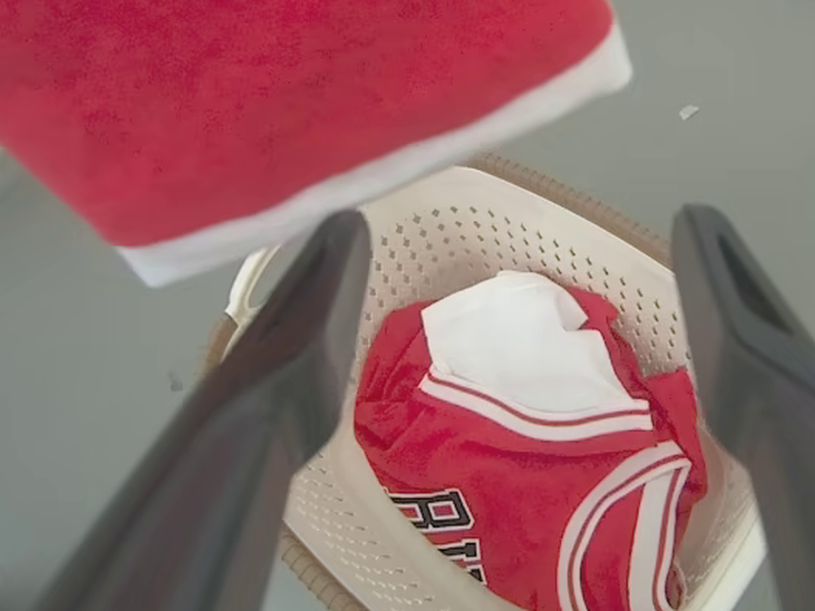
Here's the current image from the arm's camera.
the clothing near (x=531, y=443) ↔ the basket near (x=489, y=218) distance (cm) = 14.7
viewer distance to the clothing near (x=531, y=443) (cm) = 46.9
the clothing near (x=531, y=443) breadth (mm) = 232
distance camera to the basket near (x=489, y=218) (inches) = 20.4
